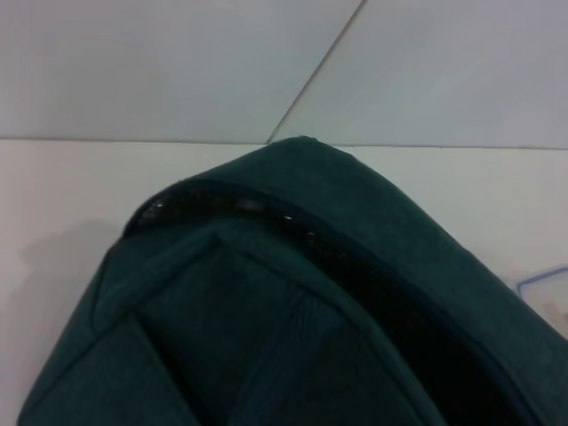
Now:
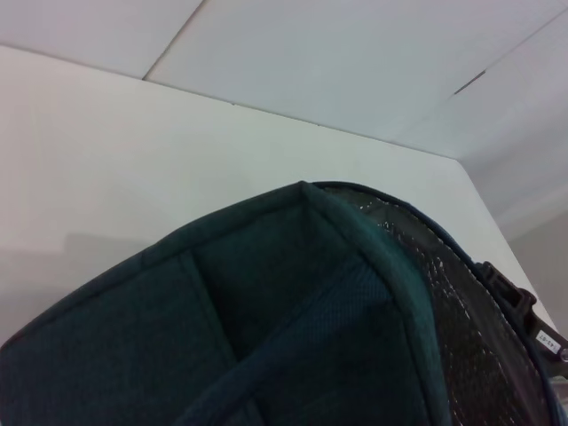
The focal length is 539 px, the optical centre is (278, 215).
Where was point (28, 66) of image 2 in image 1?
[167, 157]
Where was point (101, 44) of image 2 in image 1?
[226, 124]
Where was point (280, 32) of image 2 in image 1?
[394, 77]
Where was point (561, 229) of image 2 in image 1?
out of view
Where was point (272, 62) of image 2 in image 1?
[388, 104]
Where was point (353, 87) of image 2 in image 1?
[474, 108]
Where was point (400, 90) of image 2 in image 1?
[527, 100]
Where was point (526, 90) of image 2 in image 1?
out of view
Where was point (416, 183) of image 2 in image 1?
[554, 188]
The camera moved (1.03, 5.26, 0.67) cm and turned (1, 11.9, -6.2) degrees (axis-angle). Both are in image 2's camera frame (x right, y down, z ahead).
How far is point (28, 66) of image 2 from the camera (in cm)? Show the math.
Match in image 1: (167, 157)
Lens distortion: small
Corrected for the turn = (167, 157) rotated by (-1, -11.9, 6.2) degrees = (51, 144)
Parallax in y = 144 - 66 = 78 px
Pixels from centre = 144 - 215 = -71 px
Depth = (focal length × move down - pixels from centre × move ahead) / parallax = (539 × 5.26 - (-71) × 0.67) / 78 = (2835.14 - (-47.57)) / 78 = 2882.71 / 78 = 37.0 cm
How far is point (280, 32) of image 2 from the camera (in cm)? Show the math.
Match in image 1: (394, 77)
Lens distortion: small
Corrected for the turn = (394, 77) rotated by (-1, -11.9, 6.2) degrees = (293, 97)
Parallax in y = 97 - 32 = 65 px
Pixels from centre = 97 - 215 = -118 px
Depth = (focal length × move down - pixels from centre × move ahead) / parallax = (539 × 5.26 - (-118) × 0.67) / 65 = (2835.14 - (-79.06)) / 65 = 2914.2 / 65 = 44.8 cm
